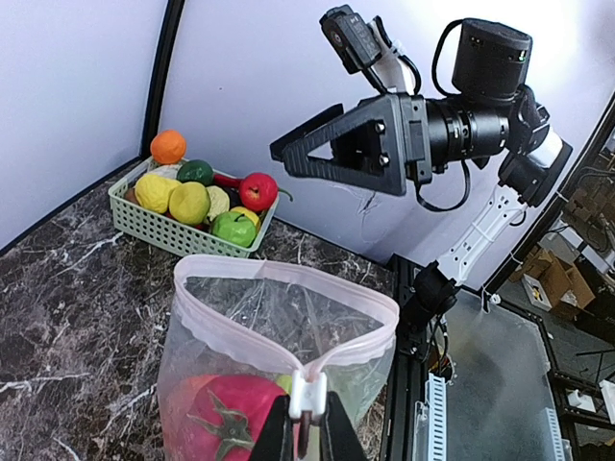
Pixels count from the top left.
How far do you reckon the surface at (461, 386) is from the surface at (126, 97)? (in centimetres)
95.5 centimetres

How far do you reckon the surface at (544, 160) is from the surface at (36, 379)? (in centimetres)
79.2 centimetres

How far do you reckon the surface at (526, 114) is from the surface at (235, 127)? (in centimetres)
64.5 centimetres

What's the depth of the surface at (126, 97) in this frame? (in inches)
I'd say 25.6 inches.

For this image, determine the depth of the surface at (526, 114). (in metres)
The depth is 0.246 metres.

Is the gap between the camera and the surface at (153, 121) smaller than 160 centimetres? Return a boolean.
True

